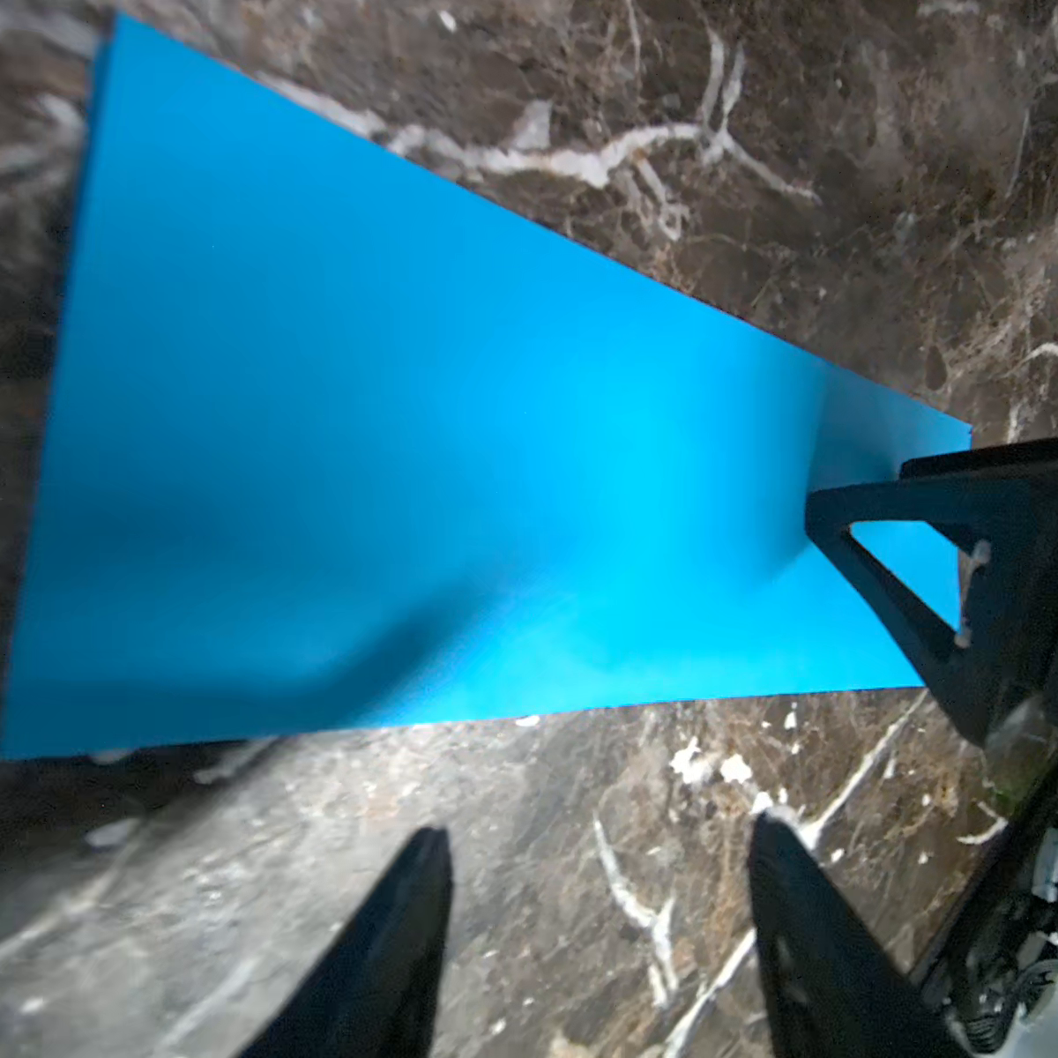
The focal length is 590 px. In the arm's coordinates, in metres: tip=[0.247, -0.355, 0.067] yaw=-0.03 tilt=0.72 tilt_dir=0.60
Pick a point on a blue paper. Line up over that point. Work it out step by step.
Blue paper: at (427, 472)
Going straight down, the gripper lands at: (465, 736)
Offset right in the picture ≈ -0.009 m
Offset up in the picture ≈ 0.057 m
Picture right, in the arm's axes = (cos(yaw), sin(yaw)) = (cos(-0.03), sin(-0.03)) = (1.000, -0.030)
Picture up, in the arm's axes = (-sin(yaw), cos(yaw)) = (0.030, 1.000)
Move = offset right · picture right + offset up · picture up = -0.009 · (1.000, -0.030) + 0.057 · (0.030, 1.000) = (-0.007, 0.057) m
New position = tip + move = (0.247, -0.355) + (-0.007, 0.057) = (0.240, -0.298) m
Distance to move = √((-0.007)² + 0.057²) = 0.057 m
Already lined up (within 0.02 m)? 0.057 ≥ 0.02, so no
